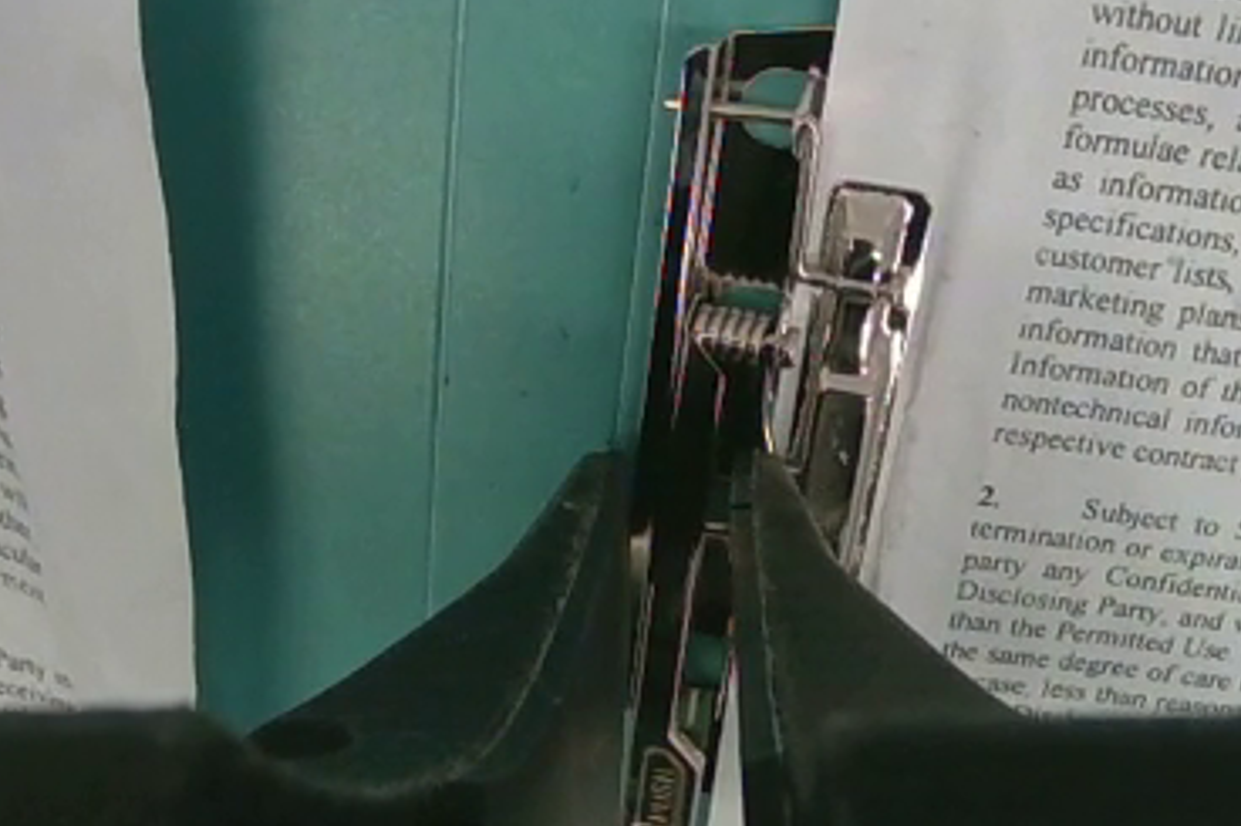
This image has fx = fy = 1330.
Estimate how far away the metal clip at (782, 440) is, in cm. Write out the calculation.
Real size ≈ 2.6 cm
Opposite edges: (645, 425), (883, 452)
Apparent size = √((883 - 645)² + (452 - 425)²) = 240 px
Distance = focal length × real size / apparent size = 1330 × 2.6 / 240 = 14.4 cm
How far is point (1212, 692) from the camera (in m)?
0.17
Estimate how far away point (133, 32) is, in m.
0.14
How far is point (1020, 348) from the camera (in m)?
0.15
